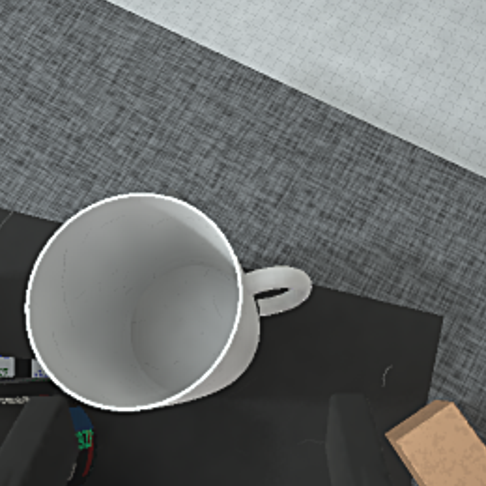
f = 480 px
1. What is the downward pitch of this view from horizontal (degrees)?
72
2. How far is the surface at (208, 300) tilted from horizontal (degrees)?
0
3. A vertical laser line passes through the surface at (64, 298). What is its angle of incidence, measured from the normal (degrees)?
90
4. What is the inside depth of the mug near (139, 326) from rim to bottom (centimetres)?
11.3
